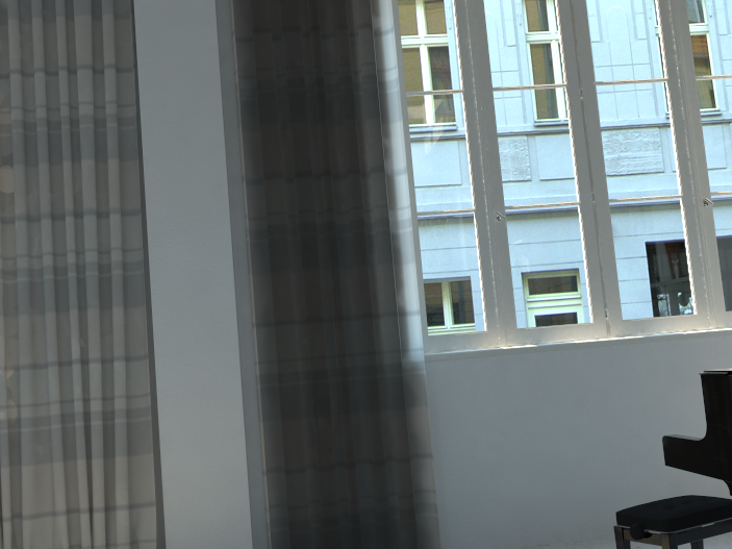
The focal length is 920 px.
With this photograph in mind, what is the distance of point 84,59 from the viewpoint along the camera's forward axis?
422 cm

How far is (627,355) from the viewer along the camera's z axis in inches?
176

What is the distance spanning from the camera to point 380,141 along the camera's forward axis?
430cm

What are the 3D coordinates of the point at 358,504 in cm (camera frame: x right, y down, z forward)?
(-3, 102, 413)

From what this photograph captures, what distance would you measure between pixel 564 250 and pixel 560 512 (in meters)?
1.25

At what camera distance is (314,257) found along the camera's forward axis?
4.21 m

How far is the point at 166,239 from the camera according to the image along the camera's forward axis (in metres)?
4.15

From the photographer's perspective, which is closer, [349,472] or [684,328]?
[349,472]

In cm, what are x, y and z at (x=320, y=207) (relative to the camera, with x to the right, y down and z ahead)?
(-22, -31, 433)

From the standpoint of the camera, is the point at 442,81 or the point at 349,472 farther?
the point at 442,81

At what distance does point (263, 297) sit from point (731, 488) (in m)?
2.29

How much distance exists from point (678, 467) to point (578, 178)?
2083mm

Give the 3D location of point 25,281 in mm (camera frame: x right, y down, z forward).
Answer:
(-1519, 32, 4094)

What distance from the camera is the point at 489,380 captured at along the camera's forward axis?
438 centimetres

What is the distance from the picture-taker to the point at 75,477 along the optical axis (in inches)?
160

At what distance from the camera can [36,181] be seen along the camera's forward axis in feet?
13.8

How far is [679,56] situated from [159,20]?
103 inches

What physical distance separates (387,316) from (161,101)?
1.43 meters

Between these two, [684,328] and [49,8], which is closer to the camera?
[49,8]

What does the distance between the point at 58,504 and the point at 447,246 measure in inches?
83.9

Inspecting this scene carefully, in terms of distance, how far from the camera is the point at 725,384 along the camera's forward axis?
2509mm
